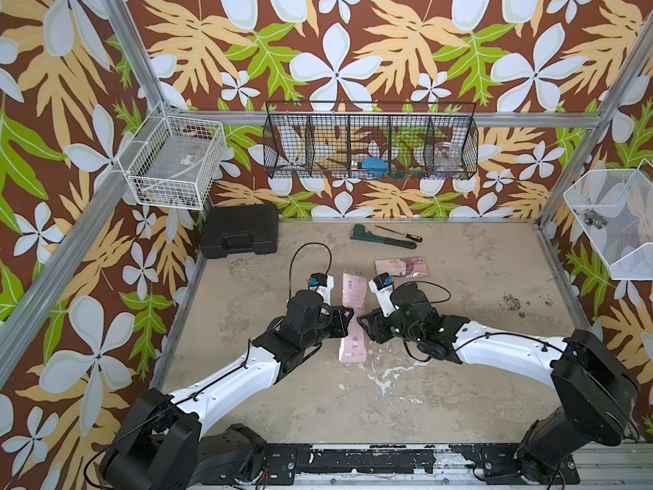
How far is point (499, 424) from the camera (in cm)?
82.2
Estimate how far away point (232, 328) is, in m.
0.973
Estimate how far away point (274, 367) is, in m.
0.582
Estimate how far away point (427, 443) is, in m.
0.791
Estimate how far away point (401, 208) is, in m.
1.239
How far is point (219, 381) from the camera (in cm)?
50.7
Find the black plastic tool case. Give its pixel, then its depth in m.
(234, 228), 1.196 m
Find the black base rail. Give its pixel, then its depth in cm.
(246, 468), 65.0 cm
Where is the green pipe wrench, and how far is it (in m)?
(359, 232), 1.182 m
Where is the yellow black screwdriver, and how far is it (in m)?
(412, 237), 1.172 m
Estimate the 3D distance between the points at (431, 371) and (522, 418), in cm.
23.2
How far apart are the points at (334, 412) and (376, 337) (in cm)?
23.3
